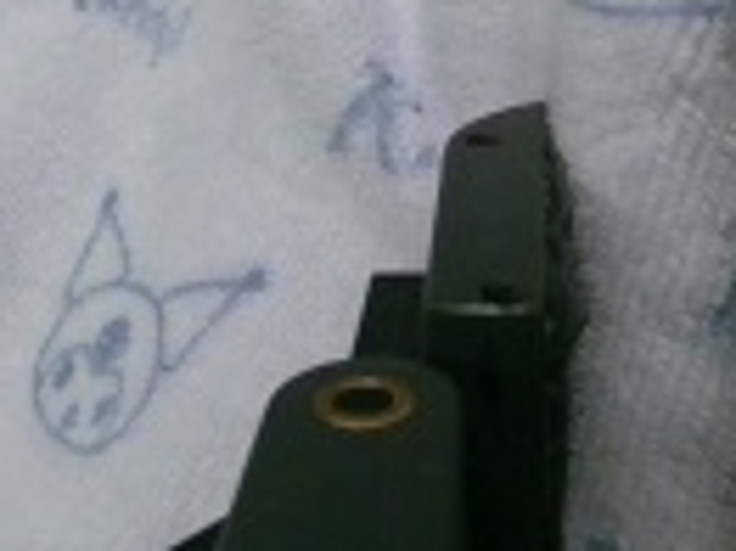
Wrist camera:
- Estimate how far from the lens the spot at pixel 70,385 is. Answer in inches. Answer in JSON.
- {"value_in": 4.5}
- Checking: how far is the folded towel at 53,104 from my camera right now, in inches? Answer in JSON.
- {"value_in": 5.2}
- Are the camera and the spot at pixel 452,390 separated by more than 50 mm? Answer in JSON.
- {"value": true}
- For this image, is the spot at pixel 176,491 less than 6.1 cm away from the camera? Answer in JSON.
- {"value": false}
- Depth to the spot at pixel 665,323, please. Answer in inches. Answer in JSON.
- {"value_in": 3.3}
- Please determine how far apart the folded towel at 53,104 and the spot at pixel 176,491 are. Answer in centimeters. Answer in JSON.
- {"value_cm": 4.9}
